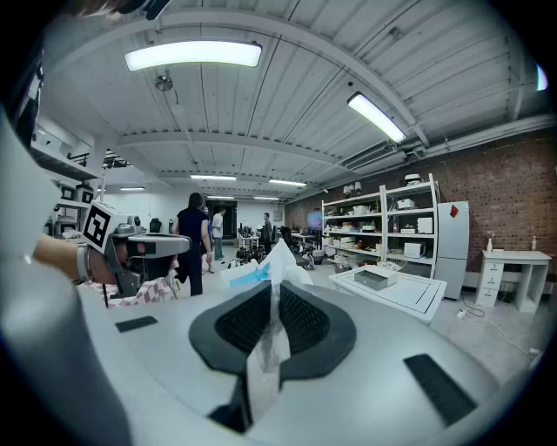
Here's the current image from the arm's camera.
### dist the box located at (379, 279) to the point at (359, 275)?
15.2 centimetres

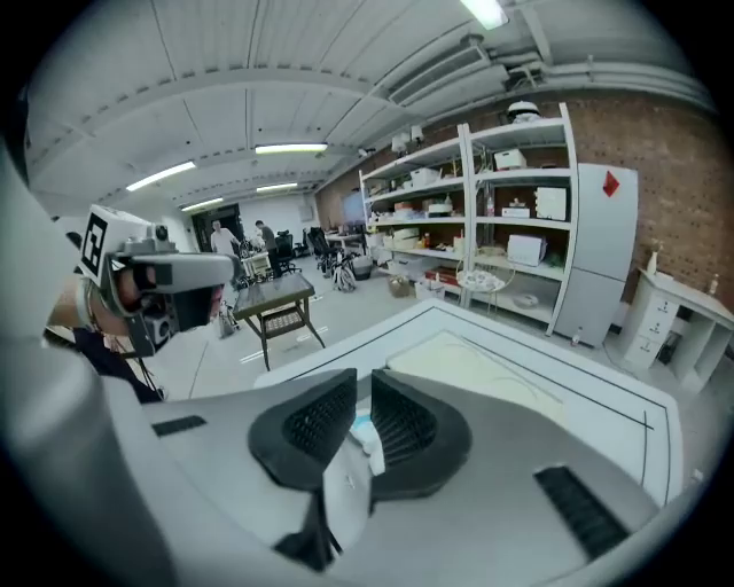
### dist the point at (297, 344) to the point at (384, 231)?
244.7 centimetres

